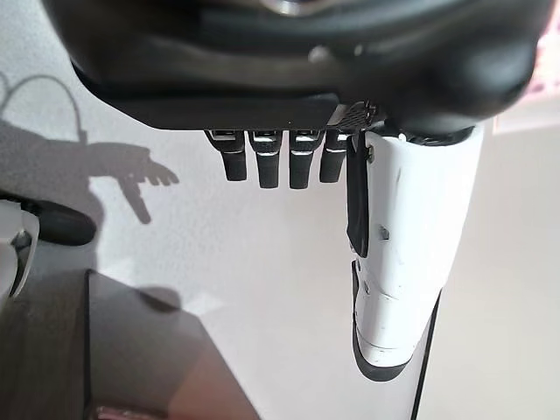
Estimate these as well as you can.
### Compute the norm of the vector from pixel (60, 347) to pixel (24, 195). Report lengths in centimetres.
Somewhere around 29.6 cm.

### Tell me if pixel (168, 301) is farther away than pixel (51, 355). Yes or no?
Yes.

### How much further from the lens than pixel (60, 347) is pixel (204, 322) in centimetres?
By about 19.1 cm.

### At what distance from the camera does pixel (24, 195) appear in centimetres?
The depth is 50.9 cm.

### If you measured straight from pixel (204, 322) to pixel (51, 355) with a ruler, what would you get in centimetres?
Somewhere around 30.7 cm.

